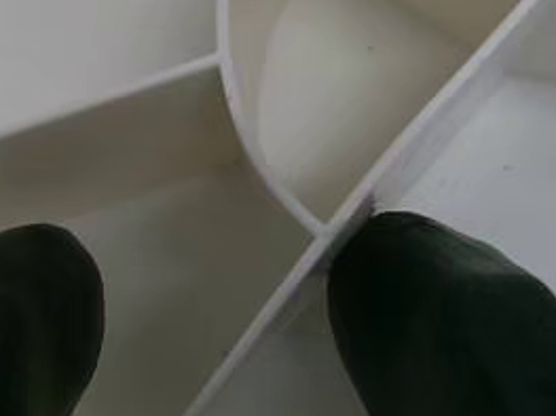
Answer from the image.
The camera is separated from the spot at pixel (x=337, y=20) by 125 millimetres.
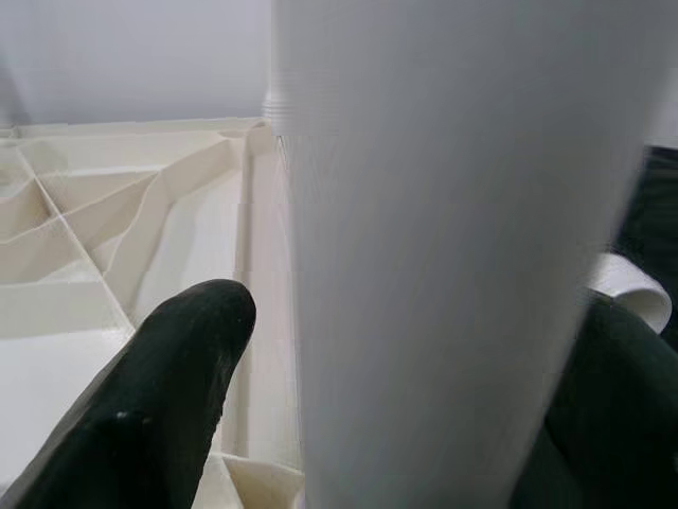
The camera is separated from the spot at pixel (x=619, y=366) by 65 millimetres.
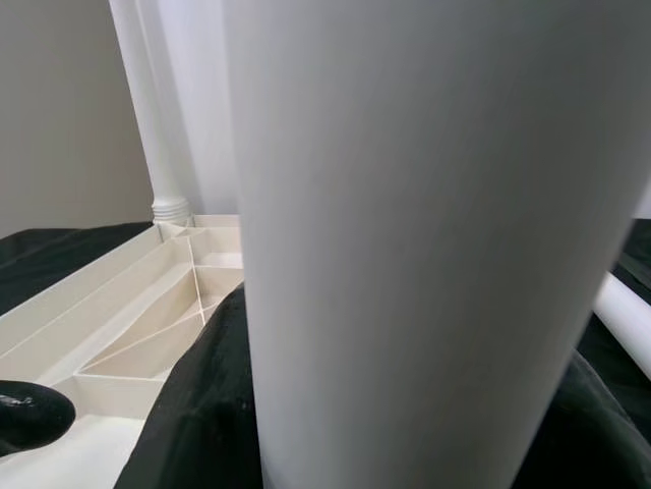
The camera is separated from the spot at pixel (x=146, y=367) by 317 millimetres.
